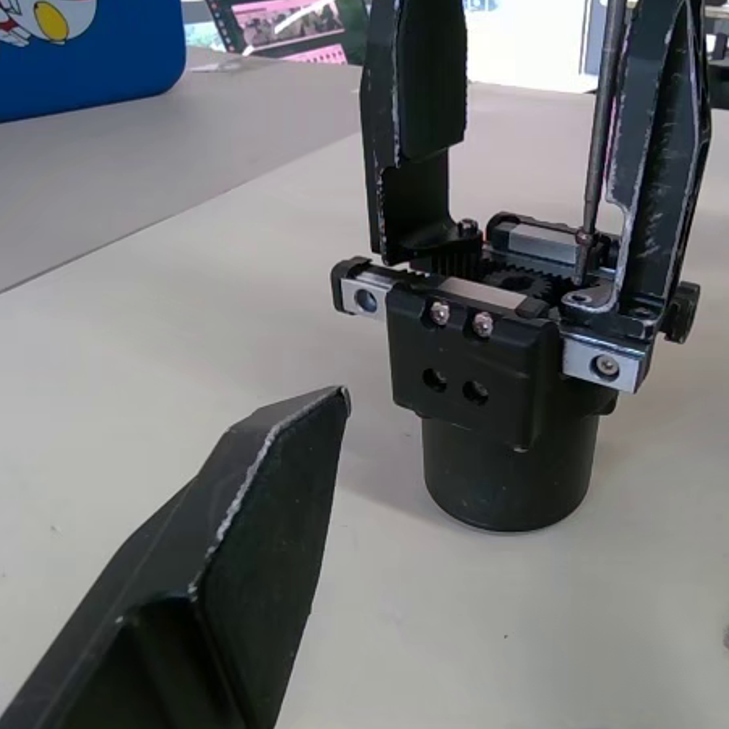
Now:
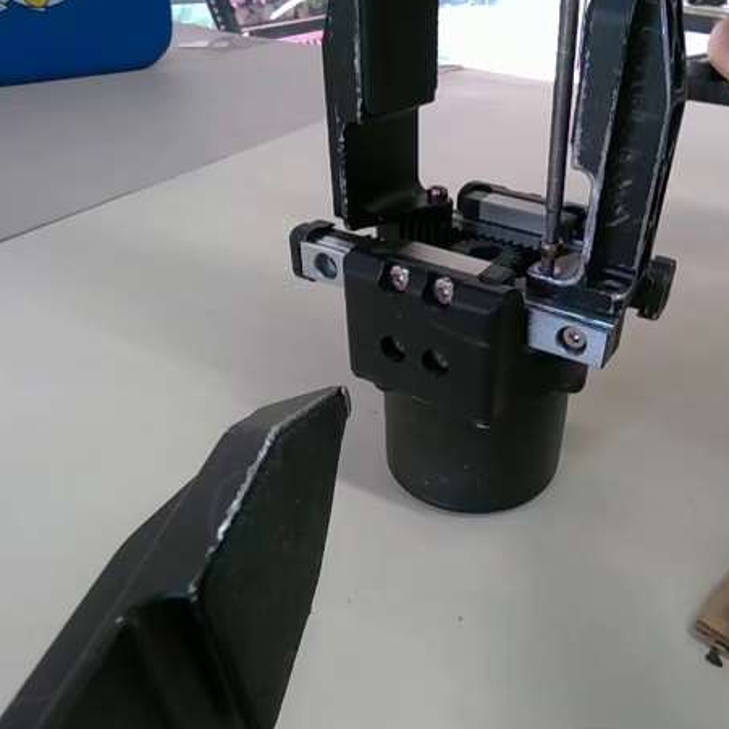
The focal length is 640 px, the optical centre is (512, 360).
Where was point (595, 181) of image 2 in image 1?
[628, 214]
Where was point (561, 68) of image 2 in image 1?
[600, 111]
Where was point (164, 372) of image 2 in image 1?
[203, 401]
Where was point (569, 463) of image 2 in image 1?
[601, 480]
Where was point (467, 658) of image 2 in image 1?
[516, 676]
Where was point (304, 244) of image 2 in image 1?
[345, 281]
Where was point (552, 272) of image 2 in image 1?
[584, 300]
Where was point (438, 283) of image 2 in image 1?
[478, 318]
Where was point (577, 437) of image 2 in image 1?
[607, 454]
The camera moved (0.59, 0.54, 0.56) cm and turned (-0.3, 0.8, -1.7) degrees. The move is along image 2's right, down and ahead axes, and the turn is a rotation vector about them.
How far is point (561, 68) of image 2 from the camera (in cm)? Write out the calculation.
In image 1: (600, 111)
Lens distortion: small
Corrected for the turn = (600, 111) rotated by (0.3, -0.8, 1.7) degrees = (598, 110)
Parallax in y = 110 - 68 = 42 px
Pixels from centre = 110 - 360 = -250 px
Depth = (focal length × move down - pixels from centre × move ahead) / parallax = (640 × 0.54 - (-250) × 0.56) / 42 = (345.6 - (-140)) / 42 = 485.6 / 42 = 11.6 cm
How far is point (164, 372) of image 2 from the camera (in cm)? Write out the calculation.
In image 1: (203, 401)
Lens distortion: small
Corrected for the turn = (203, 401) rotated by (0.3, -0.8, 1.7) degrees = (191, 389)
Parallax in x = 191 - 164 = 27 px
Pixels from centre = 191 - 512 = -321 px
Depth = (focal length × move right - pixels from centre × move ahead) / parallax = (640 × 0.59 - (-321) × 0.56) / 27 = (377.6 - (-179.76)) / 27 = 557.36 / 27 = 20.6 cm
